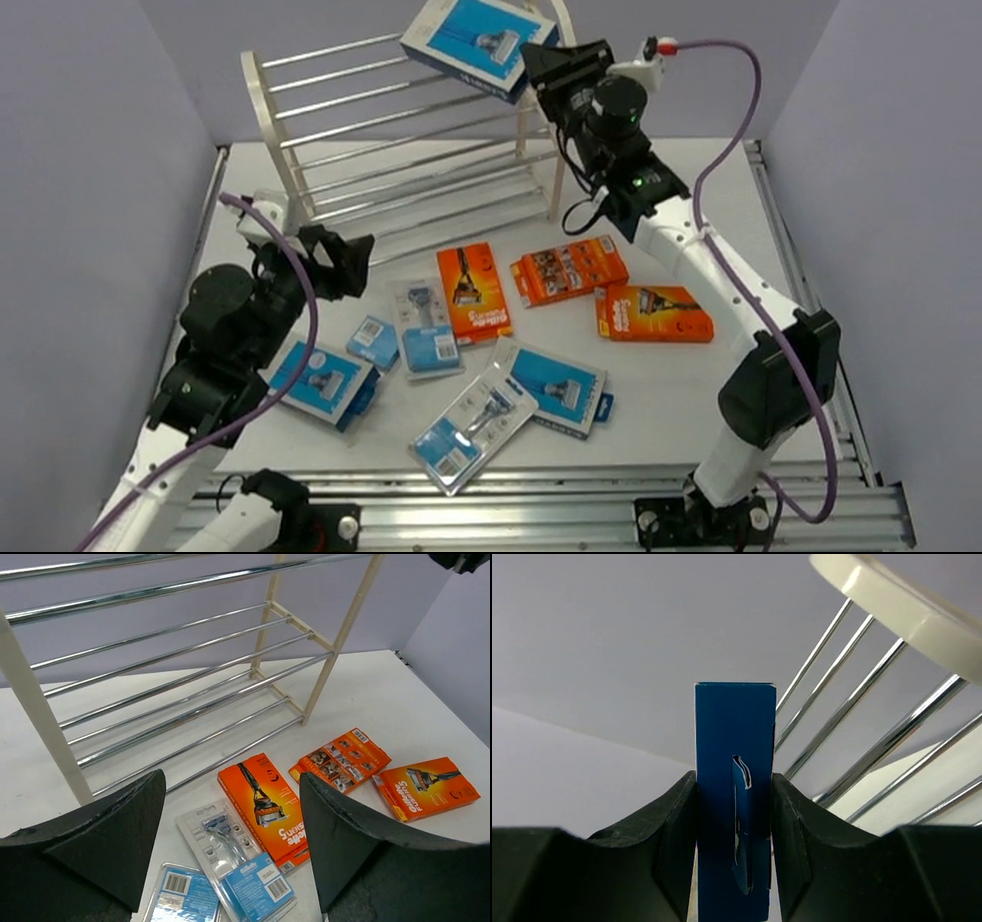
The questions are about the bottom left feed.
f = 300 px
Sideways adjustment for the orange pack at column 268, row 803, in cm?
4 centimeters to the right

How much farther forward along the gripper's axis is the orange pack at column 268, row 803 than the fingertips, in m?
0.16 meters

